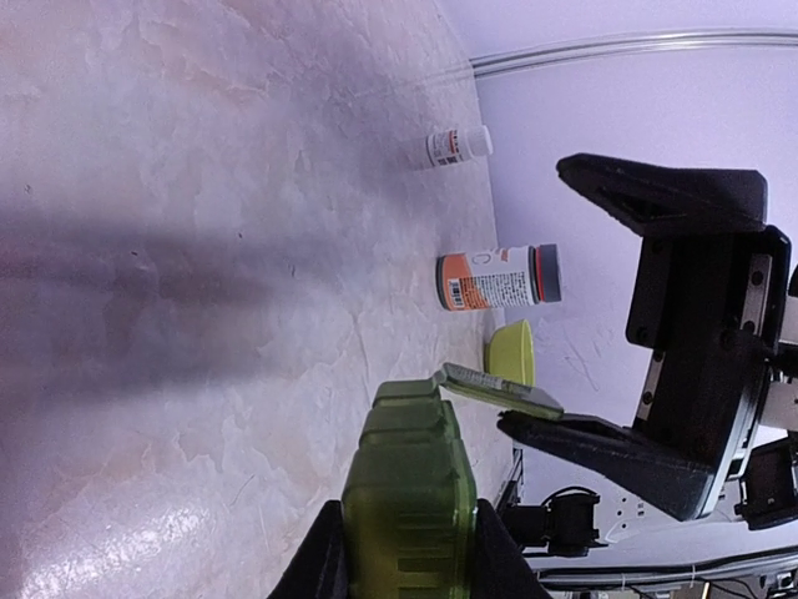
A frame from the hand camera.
When handing tools across in bottom-to-top image order, which of the orange-labelled pill bottle @ (x=499, y=277) or the small white bottle @ (x=459, y=146) passes over first? Answer: The orange-labelled pill bottle
Trimming the picture strip by strip from its bottom, does the orange-labelled pill bottle @ (x=499, y=277) survive longer than the small white bottle @ (x=459, y=146)? Answer: No
